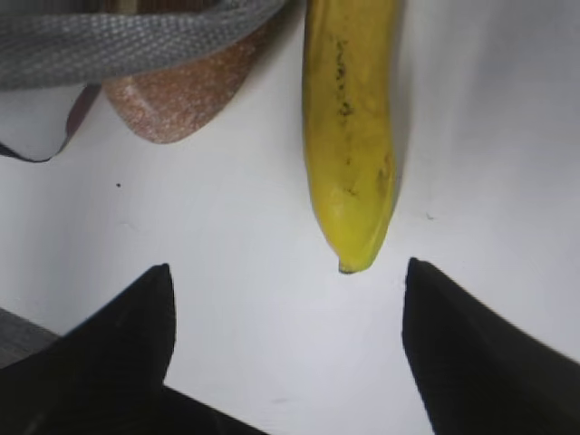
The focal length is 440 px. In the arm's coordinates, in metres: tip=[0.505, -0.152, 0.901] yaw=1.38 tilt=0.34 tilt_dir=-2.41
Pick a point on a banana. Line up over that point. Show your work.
Banana: at (349, 127)
Going straight down, the gripper lands at: (331, 221)
Offset right in the image ≈ 0.007 m
Offset up in the image ≈ 0.040 m
Image right, in the arm's axes = (cos(yaw), sin(yaw)) = (cos(1.38), sin(1.38)) = (0.190, 0.982)
Image up, in the arm's axes = (-sin(yaw), cos(yaw)) = (-0.982, 0.190)
Move = offset right × image right + offset up × image up = 0.007 × (0.190, 0.982) + 0.040 × (-0.982, 0.190) = (-0.038, 0.014) m
New position = tip + move = (0.505, -0.152) + (-0.038, 0.014) = (0.467, -0.138) m
Distance to move = √((-0.038)² + 0.014²) = 0.040 m
Lined up before the move (within 0.02 m)? 0.040 ≥ 0.02, so no
